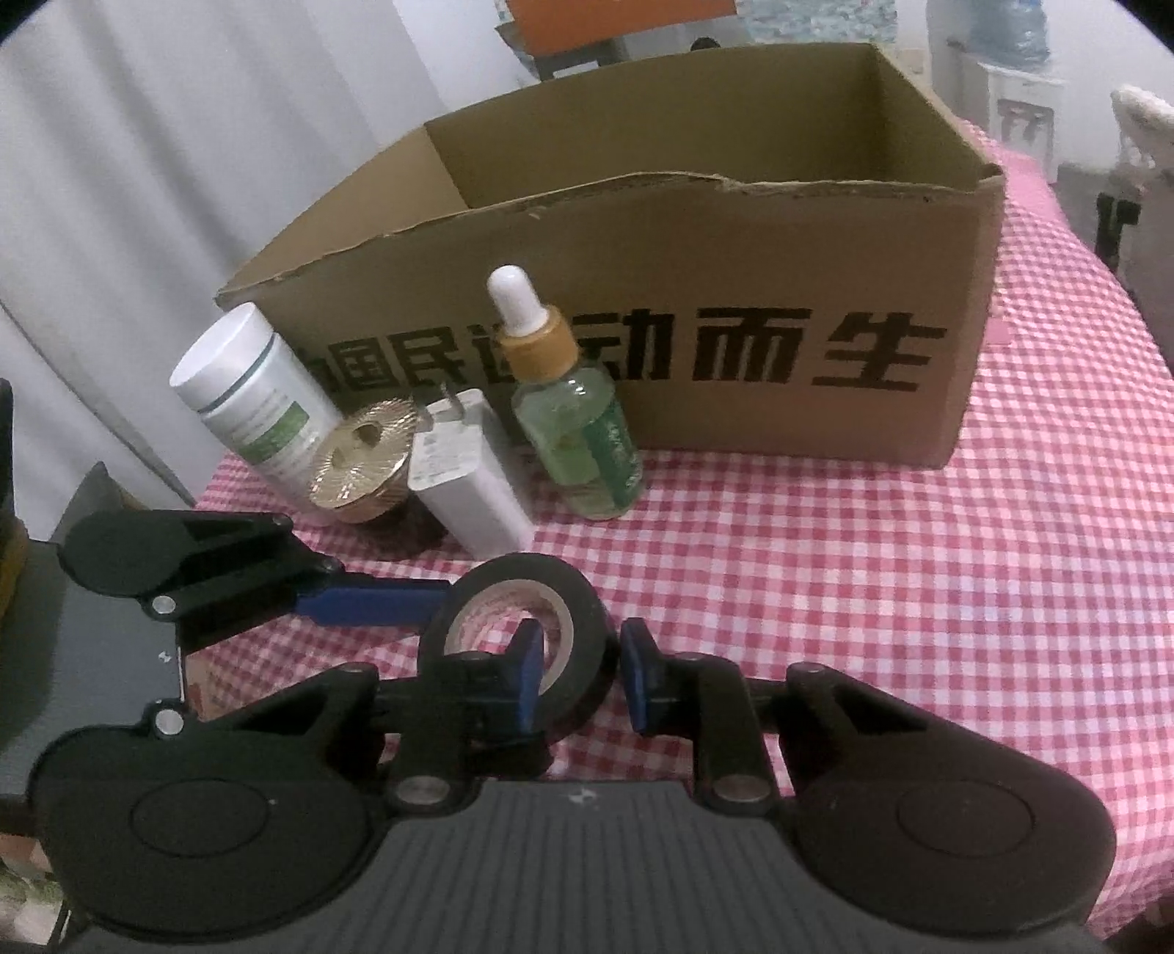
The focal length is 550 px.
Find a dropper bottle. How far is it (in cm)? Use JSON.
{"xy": [569, 412], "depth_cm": 16.4}
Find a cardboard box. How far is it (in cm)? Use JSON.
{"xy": [768, 233], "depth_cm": 12.0}
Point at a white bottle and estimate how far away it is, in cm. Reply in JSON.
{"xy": [242, 379], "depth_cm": 18.8}
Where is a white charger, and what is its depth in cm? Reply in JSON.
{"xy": [467, 472], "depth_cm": 17.5}
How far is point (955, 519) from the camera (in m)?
0.157
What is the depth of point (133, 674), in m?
0.097
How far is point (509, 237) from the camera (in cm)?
14.5
